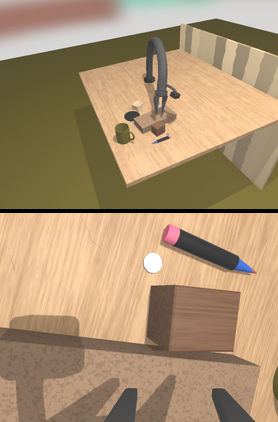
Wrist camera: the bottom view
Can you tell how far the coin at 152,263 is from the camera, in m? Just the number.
0.203
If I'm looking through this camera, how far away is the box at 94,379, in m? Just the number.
0.160
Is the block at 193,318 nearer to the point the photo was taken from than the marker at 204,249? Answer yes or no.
yes
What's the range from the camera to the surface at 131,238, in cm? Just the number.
19.7
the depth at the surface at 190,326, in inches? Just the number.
6.4
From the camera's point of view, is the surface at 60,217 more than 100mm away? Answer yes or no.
yes
